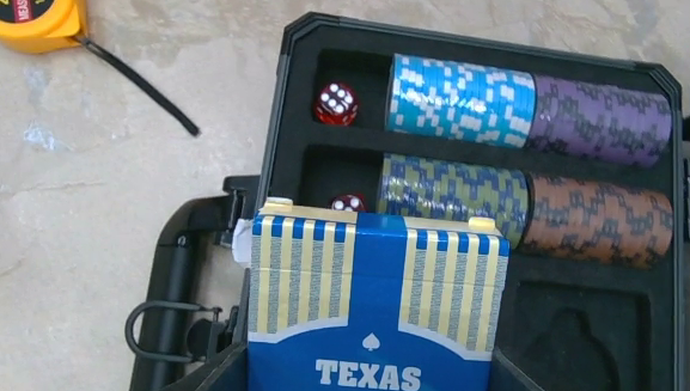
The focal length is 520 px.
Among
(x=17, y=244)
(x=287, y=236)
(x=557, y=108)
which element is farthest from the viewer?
(x=17, y=244)

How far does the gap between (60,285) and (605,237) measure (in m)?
0.28

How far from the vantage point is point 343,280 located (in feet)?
0.43

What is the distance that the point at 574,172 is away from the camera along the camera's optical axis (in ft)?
0.82

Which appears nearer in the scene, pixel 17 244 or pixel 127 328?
pixel 127 328

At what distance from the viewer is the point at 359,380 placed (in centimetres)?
13.4

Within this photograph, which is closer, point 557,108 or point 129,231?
point 557,108

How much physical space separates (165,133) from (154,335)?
0.378 feet

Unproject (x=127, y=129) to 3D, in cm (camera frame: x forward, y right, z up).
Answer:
(30.6, -12.4, 3.7)

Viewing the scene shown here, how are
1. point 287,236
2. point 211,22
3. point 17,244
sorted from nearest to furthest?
point 287,236 < point 17,244 < point 211,22

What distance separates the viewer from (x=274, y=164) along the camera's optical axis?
249 mm

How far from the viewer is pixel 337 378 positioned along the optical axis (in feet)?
0.44

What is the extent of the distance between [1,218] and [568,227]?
0.971 feet

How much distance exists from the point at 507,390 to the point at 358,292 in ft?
0.14

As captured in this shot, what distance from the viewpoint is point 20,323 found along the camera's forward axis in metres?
0.28

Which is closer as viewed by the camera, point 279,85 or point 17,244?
point 279,85

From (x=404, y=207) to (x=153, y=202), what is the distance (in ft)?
0.49

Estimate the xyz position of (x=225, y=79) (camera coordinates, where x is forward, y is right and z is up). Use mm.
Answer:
(314, -70, 68)

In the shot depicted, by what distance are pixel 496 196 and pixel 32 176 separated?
251 mm

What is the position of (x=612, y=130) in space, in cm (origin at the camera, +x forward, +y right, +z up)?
(24.2, 12.9, 3.1)

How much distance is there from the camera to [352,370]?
13.4 cm

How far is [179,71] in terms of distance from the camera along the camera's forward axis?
315 millimetres

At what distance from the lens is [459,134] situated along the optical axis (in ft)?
0.82
